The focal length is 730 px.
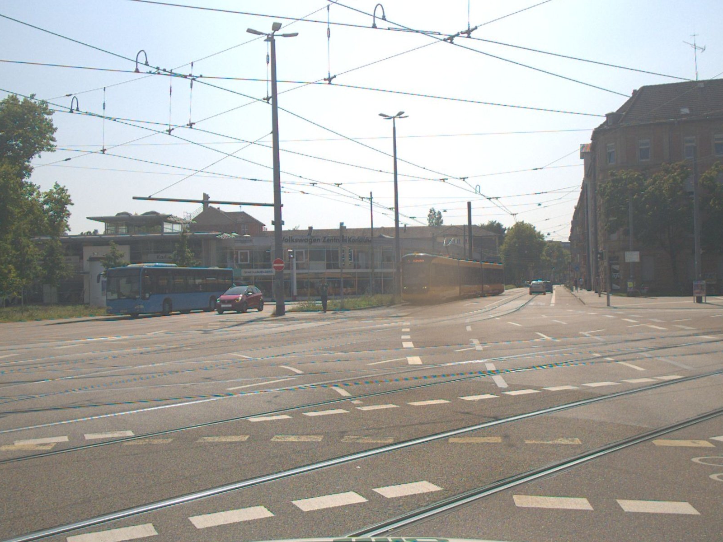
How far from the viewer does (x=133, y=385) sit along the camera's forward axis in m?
11.2

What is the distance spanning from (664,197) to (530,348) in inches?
1929

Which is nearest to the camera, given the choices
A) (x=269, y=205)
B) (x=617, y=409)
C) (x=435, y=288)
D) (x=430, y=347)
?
(x=617, y=409)

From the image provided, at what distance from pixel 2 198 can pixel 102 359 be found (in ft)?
144

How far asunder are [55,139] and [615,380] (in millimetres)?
63749

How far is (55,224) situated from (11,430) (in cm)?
5669

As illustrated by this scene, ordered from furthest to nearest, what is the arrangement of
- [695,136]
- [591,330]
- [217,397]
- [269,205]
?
[695,136]
[269,205]
[591,330]
[217,397]

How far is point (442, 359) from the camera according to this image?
14.1m

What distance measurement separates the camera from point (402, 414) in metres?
8.14

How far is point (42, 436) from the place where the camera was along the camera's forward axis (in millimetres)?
7377

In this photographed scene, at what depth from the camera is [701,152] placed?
68977mm

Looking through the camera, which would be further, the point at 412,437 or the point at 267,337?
the point at 267,337

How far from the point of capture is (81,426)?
309 inches

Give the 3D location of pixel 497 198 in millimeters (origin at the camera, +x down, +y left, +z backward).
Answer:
(-3558, -6964, -37374)

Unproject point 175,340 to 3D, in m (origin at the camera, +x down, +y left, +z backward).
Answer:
(1.94, 5.44, -21.29)

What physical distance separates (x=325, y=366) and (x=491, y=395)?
14.2ft

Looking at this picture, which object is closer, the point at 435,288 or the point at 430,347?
the point at 430,347

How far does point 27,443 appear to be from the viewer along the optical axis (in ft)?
23.1

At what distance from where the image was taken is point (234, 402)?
9477 millimetres

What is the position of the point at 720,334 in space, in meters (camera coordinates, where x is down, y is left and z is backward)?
(1.52, -9.03, -18.51)

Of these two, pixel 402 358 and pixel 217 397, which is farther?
pixel 402 358

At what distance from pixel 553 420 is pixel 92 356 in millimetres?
11994

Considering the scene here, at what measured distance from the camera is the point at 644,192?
197 ft
